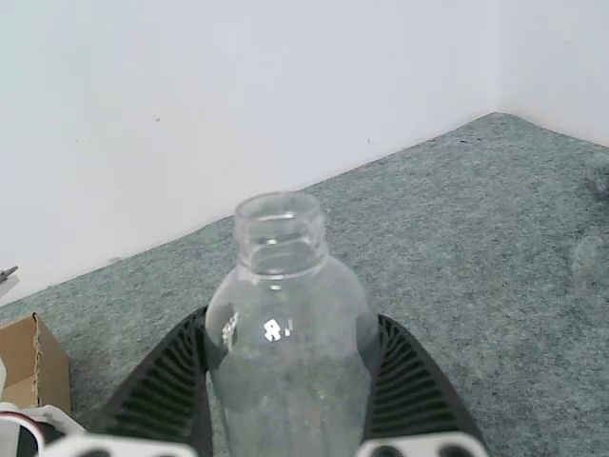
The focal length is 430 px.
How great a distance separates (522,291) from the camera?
1.317 feet

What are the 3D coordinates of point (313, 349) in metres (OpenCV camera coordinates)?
(0.000, 0.031, 0.110)

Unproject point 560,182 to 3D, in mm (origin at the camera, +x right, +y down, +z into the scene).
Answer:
(307, -58, 535)

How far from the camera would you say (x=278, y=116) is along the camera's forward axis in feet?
1.89

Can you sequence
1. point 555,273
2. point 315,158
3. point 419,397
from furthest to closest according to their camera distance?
point 315,158 → point 555,273 → point 419,397

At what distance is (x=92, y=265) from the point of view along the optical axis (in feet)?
1.79

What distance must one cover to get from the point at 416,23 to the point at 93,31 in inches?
16.34

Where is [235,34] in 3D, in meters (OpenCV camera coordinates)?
(-0.092, -0.230, 0.510)

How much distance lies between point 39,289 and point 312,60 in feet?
1.48

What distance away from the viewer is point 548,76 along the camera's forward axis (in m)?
0.62

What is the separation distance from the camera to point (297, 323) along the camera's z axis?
0.11 meters

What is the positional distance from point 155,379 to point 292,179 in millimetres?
547

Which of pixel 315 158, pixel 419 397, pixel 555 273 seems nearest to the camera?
pixel 419 397

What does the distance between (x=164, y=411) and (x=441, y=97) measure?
684 mm

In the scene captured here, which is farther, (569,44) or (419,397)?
(569,44)

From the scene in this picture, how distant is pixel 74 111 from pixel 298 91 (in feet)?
0.88

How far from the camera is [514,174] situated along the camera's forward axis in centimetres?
56.2

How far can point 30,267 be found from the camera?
0.52 m

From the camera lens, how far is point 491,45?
67.5 centimetres

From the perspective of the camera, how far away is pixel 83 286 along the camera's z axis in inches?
20.57

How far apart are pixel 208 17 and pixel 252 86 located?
91mm

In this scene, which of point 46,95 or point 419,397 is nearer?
point 419,397

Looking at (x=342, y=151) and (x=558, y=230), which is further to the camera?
(x=342, y=151)
